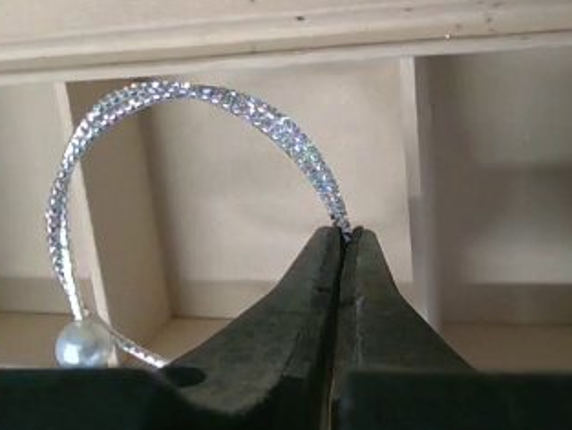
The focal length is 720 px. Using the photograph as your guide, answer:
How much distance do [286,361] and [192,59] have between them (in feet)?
0.232

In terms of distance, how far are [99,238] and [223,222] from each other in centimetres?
3.5

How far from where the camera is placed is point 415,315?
0.319 ft

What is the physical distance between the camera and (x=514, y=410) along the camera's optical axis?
0.107ft

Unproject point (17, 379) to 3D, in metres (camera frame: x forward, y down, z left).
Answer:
(0.037, 0.008, 0.013)

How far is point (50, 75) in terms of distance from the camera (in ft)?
0.466

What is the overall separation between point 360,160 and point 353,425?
159mm

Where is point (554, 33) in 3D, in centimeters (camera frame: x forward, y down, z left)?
(11.3, -3.0, -4.4)

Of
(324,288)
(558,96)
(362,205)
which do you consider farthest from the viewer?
(362,205)

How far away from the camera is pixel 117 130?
19.2 centimetres

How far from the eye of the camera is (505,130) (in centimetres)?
17.4

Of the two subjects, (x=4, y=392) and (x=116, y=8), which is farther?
(x=116, y=8)

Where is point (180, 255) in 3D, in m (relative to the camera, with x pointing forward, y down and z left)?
(0.214, 0.011, 0.030)

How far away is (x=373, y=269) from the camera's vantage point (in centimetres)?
11.7

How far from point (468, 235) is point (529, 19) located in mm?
80

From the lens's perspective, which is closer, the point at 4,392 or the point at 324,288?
the point at 4,392

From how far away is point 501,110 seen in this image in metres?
0.173

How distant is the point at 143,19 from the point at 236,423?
10.7 centimetres

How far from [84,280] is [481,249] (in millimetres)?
109

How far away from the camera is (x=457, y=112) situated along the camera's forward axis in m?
0.176

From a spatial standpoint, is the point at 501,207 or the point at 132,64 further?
the point at 501,207

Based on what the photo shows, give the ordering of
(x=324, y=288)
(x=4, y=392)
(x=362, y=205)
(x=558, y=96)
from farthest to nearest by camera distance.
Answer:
1. (x=362, y=205)
2. (x=558, y=96)
3. (x=324, y=288)
4. (x=4, y=392)

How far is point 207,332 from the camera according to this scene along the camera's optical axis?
0.212m
